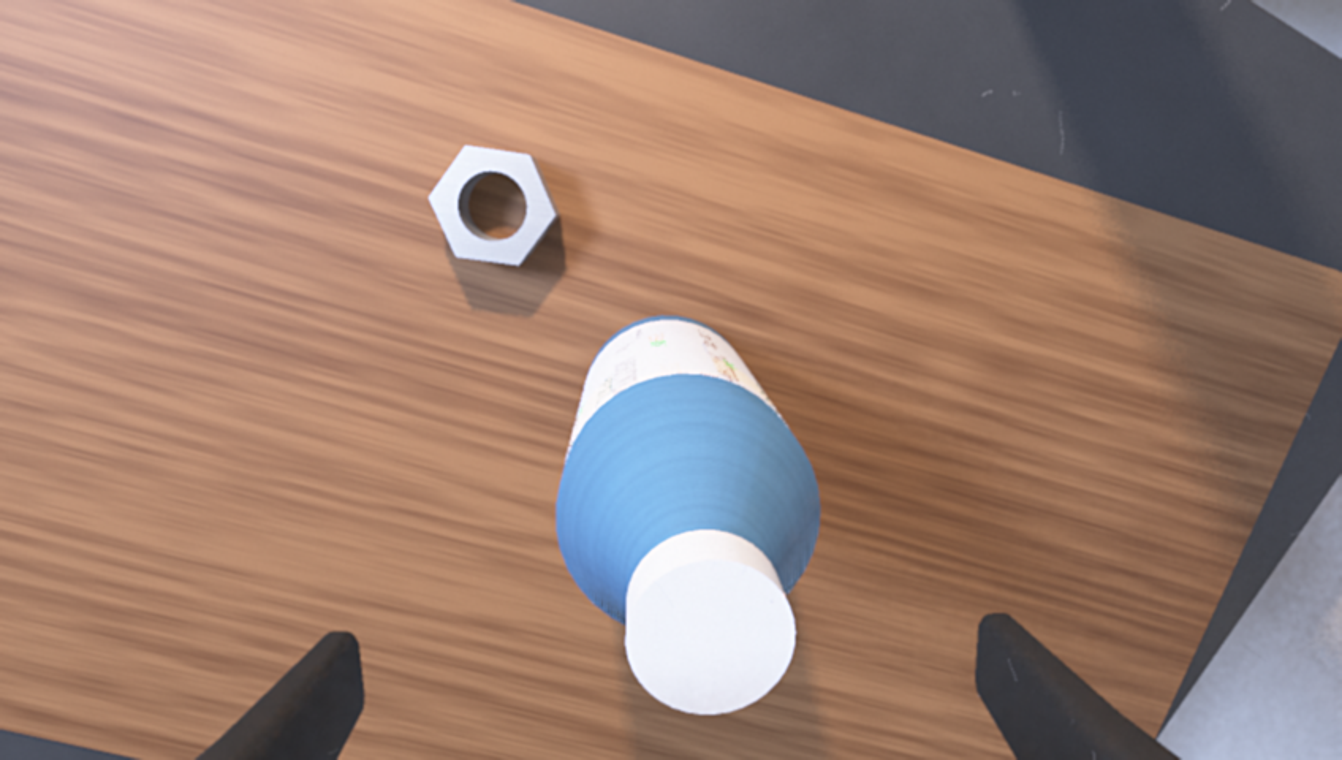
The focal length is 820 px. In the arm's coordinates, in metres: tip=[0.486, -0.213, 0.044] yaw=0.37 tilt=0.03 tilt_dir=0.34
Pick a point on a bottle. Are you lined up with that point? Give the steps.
Bottle: at (684, 490)
Going straight down, the gripper lands at: (668, 637)
Error right in the picture ≈ 0.004 m
Error up in the picture ≈ 0.017 m
Picture right, in the arm's axes = (cos(yaw), sin(yaw)) = (cos(0.37), sin(0.37)) = (0.932, 0.362)
Picture up, in the arm's axes = (-sin(yaw), cos(yaw)) = (-0.362, 0.932)
Move = error right × picture right + error up × picture up = 0.004 × (0.932, 0.362) + 0.017 × (-0.362, 0.932) = (-0.002, 0.017) m
New position = tip + move = (0.486, -0.213) + (-0.002, 0.017) = (0.484, -0.196) m
Length of the move = √((-0.002)² + 0.017²) = 0.017 m
Lined up (within 0.02 m)? 0.017 < 0.02, so yes
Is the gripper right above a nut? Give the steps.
Nut: at (459, 214)
Going straight down, the gripper lands at: (668, 637)
Error right in the picture ≈ -0.065 m
Error up in the picture ≈ 0.072 m
Picture right, in the arm's axes = (cos(yaw), sin(yaw)) = (cos(0.37), sin(0.37)) = (0.932, 0.362)
Picture up, in the arm's axes = (-sin(yaw), cos(yaw)) = (-0.362, 0.932)
Move = error right × picture right + error up × picture up = -0.065 × (0.932, 0.362) + 0.072 × (-0.362, 0.932) = (-0.087, 0.044) m
New position = tip + move = (0.486, -0.213) + (-0.087, 0.044) = (0.399, -0.169) m
Length of the move = √((-0.087)² + 0.044²) = 0.097 m
Lined up (within 0.02 m)? 0.097 ≥ 0.02, so no
